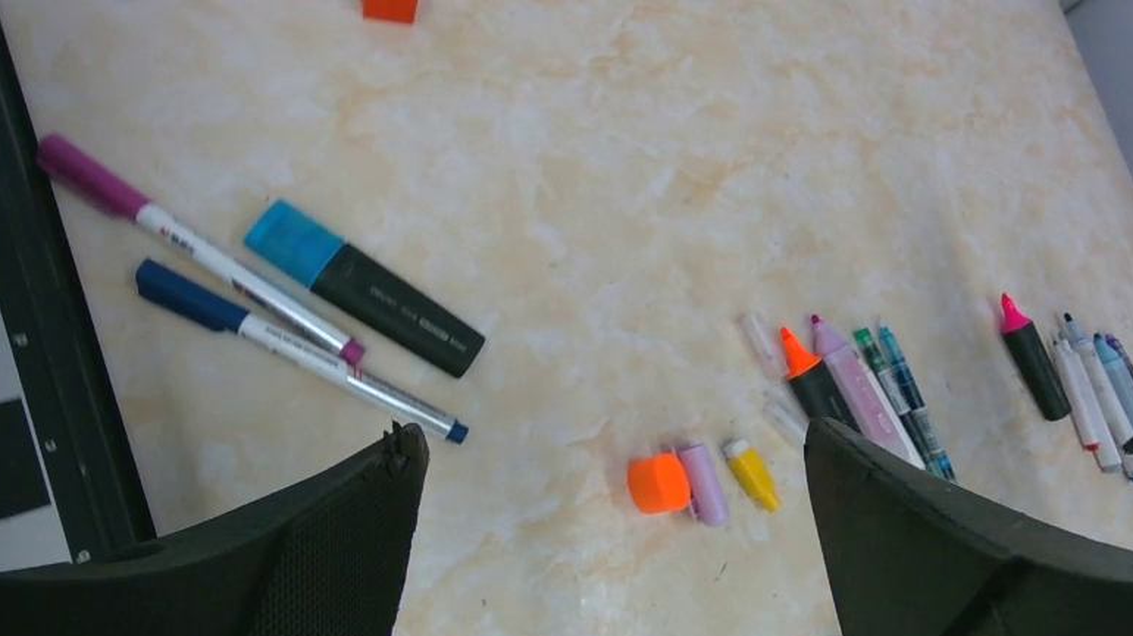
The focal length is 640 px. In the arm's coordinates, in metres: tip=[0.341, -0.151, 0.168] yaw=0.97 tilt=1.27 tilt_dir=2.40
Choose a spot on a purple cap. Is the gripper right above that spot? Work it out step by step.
Purple cap: pixel (71, 168)
Where the gripper would land: (476, 511)
Error right in the picture ≈ -0.170 m
Error up in the picture ≈ 0.117 m
Picture right, in the arm's axes = (cos(yaw), sin(yaw)) = (cos(0.97), sin(0.97)) = (0.565, 0.825)
Picture up, in the arm's axes = (-sin(yaw), cos(yaw)) = (-0.825, 0.565)
Move = error right × picture right + error up × picture up = -0.170 × (0.565, 0.825) + 0.117 × (-0.825, 0.565) = (-0.193, -0.074) m
Goal = tip + move = (0.341, -0.151) + (-0.193, -0.074) = (0.148, -0.225) m
Length of the move = √((-0.193)² + (-0.074)²) = 0.207 m
Lined up (within 0.02 m)? 0.207 ≥ 0.02, so no
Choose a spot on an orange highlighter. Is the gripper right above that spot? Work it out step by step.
Orange highlighter: pixel (810, 381)
Where the gripper would land: (476, 511)
Error right in the picture ≈ 0.180 m
Error up in the picture ≈ 0.079 m
Picture right, in the arm's axes = (cos(yaw), sin(yaw)) = (cos(0.97), sin(0.97)) = (0.565, 0.825)
Picture up, in the arm's axes = (-sin(yaw), cos(yaw)) = (-0.825, 0.565)
Move = error right × picture right + error up × picture up = 0.180 × (0.565, 0.825) + 0.079 × (-0.825, 0.565) = (0.037, 0.193) m
Goal = tip + move = (0.341, -0.151) + (0.037, 0.193) = (0.378, 0.042) m
Length of the move = √(0.037² + 0.193²) = 0.197 m
Lined up (within 0.02 m)? 0.197 ≥ 0.02, so no
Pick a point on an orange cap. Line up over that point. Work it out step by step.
Orange cap: pixel (659, 485)
Where the gripper would land: (476, 511)
Error right in the picture ≈ 0.076 m
Error up in the picture ≈ 0.012 m
Picture right, in the arm's axes = (cos(yaw), sin(yaw)) = (cos(0.97), sin(0.97)) = (0.565, 0.825)
Picture up, in the arm's axes = (-sin(yaw), cos(yaw)) = (-0.825, 0.565)
Move = error right × picture right + error up × picture up = 0.076 × (0.565, 0.825) + 0.012 × (-0.825, 0.565) = (0.033, 0.069) m
Goal = tip + move = (0.341, -0.151) + (0.033, 0.069) = (0.374, -0.082) m
Length of the move = √(0.033² + 0.069²) = 0.076 m
Lined up before the move (within 0.02 m)? 0.076 ≥ 0.02, so no
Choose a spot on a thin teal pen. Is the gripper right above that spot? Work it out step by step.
Thin teal pen: pixel (936, 456)
Where the gripper would land: (476, 511)
Error right in the picture ≈ 0.284 m
Error up in the picture ≈ 0.048 m
Picture right, in the arm's axes = (cos(yaw), sin(yaw)) = (cos(0.97), sin(0.97)) = (0.565, 0.825)
Picture up, in the arm's axes = (-sin(yaw), cos(yaw)) = (-0.825, 0.565)
Move = error right × picture right + error up × picture up = 0.284 × (0.565, 0.825) + 0.048 × (-0.825, 0.565) = (0.121, 0.261) m
Goal = tip + move = (0.341, -0.151) + (0.121, 0.261) = (0.462, 0.110) m
Length of the move = √(0.121² + 0.261²) = 0.288 m
Lined up (within 0.02 m)? 0.288 ≥ 0.02, so no
